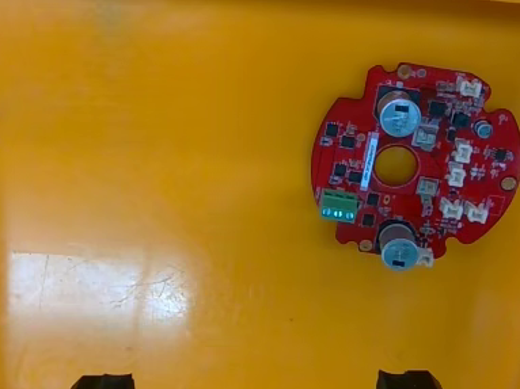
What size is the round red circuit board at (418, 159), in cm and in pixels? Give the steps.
True size ≈ 9.2 cm
Edges: (335, 236), (489, 95)
Size in the image = sqrt((489 - 335)^2 + (236 - 95)^2) = 209 px
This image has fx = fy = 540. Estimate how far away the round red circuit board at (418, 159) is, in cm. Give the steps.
Distance from the camera = focal length * true size / size in the image = 540 * 9.2 / 209 = 23.8 cm
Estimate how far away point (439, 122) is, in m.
0.23
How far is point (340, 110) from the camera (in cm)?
23.0
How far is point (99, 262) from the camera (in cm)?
25.5
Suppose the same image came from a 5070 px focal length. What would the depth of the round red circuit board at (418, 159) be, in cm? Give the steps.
Distance from the camera = focal length * true size / size in the image = 5070 * 9.2 / 209 = 223.2 cm
